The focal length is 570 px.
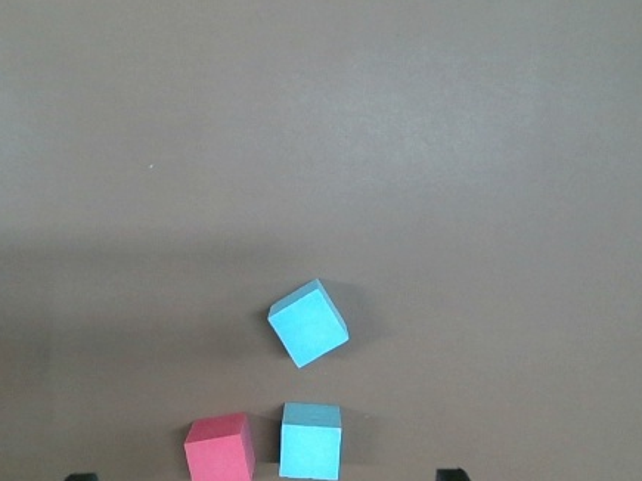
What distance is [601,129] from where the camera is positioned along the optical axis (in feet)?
1.972

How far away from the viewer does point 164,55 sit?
1.916ft

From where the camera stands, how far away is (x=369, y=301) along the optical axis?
0.616 m

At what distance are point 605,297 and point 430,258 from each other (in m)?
0.197

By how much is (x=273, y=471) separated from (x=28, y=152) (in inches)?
17.23

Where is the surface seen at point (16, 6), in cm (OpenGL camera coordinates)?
(-30.7, 23.6, -57.6)

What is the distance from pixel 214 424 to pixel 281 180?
0.273 metres

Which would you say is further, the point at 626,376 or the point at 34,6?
the point at 626,376

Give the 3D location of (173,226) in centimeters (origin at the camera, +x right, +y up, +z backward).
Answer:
(-15.7, 1.5, -60.3)

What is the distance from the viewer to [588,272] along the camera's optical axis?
0.617 m

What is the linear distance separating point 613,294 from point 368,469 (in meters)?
0.332

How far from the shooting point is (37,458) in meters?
0.629

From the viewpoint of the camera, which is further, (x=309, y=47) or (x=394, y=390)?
(x=394, y=390)

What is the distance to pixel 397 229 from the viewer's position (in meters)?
0.608

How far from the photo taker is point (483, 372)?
628 millimetres

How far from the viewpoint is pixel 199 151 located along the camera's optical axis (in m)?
0.596

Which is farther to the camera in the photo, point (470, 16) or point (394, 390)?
point (394, 390)

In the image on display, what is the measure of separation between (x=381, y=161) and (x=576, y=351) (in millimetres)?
300

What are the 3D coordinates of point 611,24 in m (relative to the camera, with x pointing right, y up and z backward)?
(0.292, 0.217, -0.590)

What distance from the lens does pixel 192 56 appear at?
585mm

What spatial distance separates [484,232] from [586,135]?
143mm
